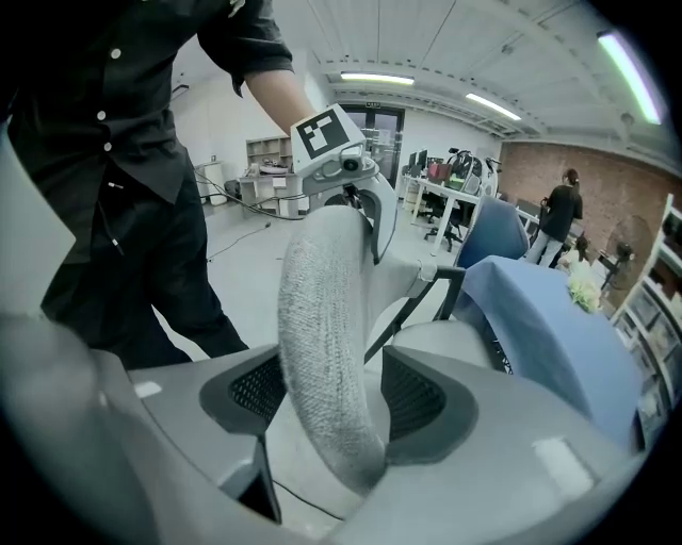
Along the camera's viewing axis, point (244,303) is 1074mm out.
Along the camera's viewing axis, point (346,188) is 193mm out.
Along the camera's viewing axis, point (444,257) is 1744mm out.
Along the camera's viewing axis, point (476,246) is 641mm out.
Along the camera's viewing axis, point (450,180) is 1325mm out.
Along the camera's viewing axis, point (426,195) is 2616mm out.
